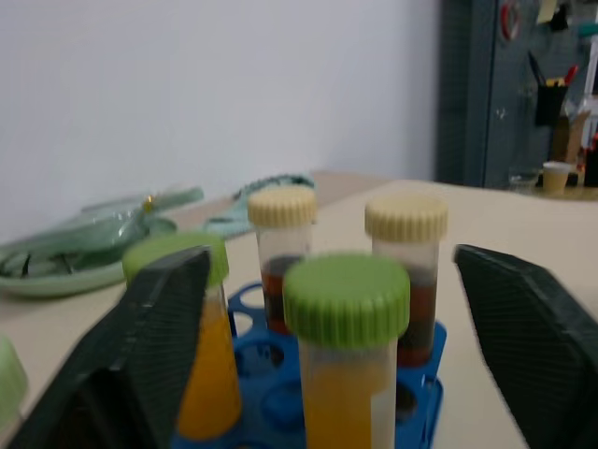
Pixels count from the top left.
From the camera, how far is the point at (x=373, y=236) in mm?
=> Approx. 150 millimetres.
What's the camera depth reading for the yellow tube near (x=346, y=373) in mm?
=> Approx. 94 millimetres.
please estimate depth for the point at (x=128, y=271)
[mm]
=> Approx. 117 millimetres.
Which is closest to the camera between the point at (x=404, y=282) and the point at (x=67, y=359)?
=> The point at (x=67, y=359).
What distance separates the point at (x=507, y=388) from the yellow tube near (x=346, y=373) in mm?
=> Approx. 36 millimetres.
